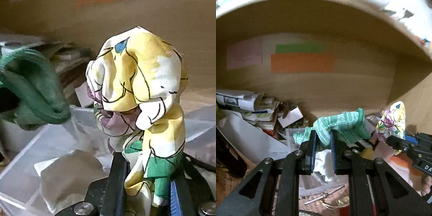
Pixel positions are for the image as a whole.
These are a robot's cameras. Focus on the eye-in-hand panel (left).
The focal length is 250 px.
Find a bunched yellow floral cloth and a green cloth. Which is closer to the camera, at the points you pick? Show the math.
Bunched yellow floral cloth: at (143, 83), depth: about 9.7 cm
Green cloth: at (34, 87), depth: about 15.5 cm
Compare the depths: 9.7 < 15.5
Closer: bunched yellow floral cloth
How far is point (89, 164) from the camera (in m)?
0.21
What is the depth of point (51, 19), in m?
0.43
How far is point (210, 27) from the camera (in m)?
0.32
